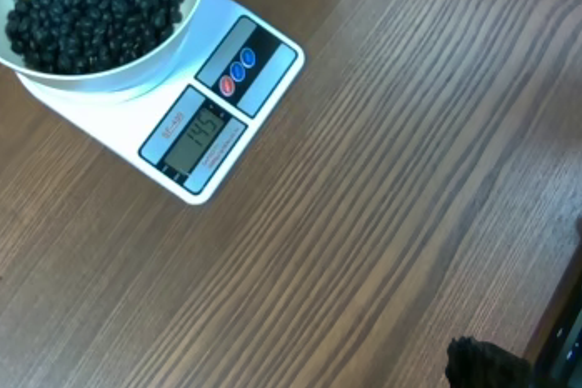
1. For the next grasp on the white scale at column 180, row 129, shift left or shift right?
left
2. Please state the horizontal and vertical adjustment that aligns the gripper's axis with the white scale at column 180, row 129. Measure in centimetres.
2.3 left and 7.6 down
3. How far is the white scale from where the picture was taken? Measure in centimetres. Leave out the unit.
40.3
